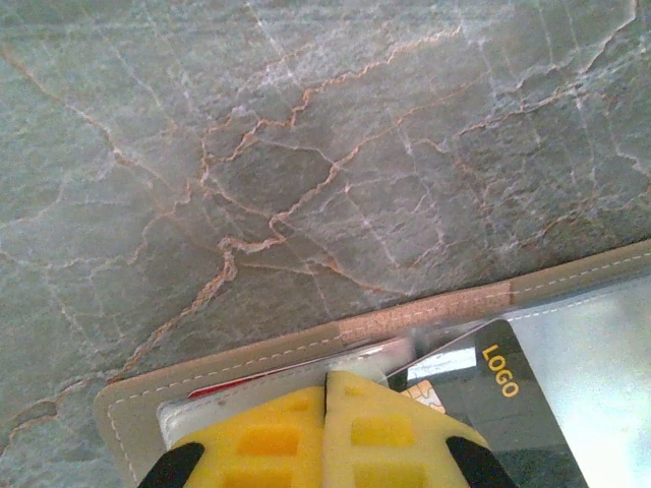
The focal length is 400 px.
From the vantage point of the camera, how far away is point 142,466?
3.87 inches

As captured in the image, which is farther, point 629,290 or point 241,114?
point 629,290

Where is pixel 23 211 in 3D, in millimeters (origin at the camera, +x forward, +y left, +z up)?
(81, 60, 7)

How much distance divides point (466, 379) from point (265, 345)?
50 millimetres

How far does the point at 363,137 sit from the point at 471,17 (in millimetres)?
34

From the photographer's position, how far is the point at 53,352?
8.9cm

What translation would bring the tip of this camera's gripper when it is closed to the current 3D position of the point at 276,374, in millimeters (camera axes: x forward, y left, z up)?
(3, 12, 3)

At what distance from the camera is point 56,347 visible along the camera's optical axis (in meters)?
0.088

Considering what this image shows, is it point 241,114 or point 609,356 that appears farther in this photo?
point 609,356

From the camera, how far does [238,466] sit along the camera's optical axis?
0.058 m

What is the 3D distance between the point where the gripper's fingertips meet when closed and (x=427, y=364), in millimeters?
26

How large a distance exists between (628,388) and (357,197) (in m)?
0.091

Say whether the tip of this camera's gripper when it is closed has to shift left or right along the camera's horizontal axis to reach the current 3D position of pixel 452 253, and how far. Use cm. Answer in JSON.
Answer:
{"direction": "right", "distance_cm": 3.1}

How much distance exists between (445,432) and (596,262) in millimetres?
68

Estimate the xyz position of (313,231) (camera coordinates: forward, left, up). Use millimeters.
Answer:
(91, 2, 3)

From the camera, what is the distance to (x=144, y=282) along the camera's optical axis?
0.288 feet

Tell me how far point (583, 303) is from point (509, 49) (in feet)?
0.213

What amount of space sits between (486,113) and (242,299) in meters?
0.070

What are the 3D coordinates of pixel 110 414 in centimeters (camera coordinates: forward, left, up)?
(9.4, 5.0, -4.0)

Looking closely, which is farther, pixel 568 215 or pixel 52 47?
pixel 568 215

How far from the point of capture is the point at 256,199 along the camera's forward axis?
0.087 m

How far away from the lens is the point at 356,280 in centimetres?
9.5

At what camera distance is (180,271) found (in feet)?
0.290

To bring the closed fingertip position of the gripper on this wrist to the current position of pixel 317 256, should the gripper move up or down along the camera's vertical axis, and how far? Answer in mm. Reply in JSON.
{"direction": "up", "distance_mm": 32}

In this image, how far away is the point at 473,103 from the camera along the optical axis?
0.292 ft
